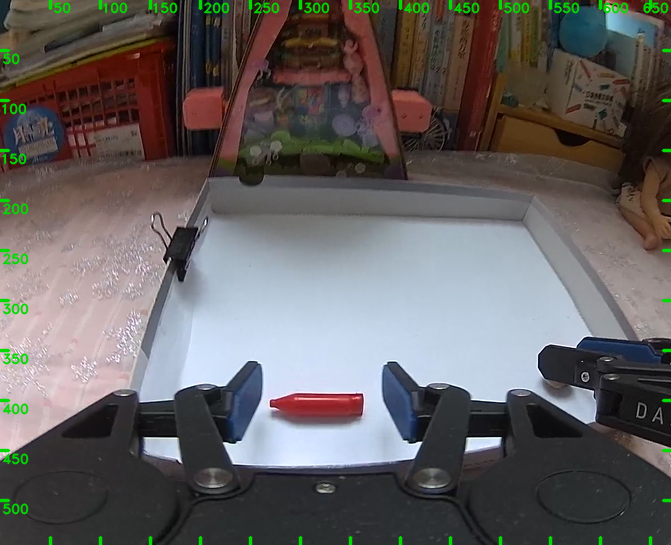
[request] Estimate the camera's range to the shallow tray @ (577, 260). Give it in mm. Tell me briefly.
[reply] About 260 mm.
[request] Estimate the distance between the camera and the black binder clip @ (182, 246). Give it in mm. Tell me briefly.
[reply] Somewhere near 217 mm.
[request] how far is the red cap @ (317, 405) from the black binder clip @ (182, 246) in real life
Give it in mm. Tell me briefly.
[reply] Approximately 126 mm.
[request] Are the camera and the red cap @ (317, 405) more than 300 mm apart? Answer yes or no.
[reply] No.
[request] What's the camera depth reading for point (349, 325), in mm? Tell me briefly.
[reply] 226 mm or so.
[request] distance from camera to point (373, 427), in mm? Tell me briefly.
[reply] 176 mm or so.
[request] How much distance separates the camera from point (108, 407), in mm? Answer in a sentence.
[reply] Its depth is about 80 mm.
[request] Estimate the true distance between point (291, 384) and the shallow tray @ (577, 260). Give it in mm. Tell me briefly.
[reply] Just about 242 mm.
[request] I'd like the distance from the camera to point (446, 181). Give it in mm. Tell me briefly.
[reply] Depth: 384 mm.
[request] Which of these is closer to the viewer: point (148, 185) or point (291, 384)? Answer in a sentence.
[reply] Point (291, 384) is in front.
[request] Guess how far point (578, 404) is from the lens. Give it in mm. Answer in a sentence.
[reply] It's about 188 mm away.
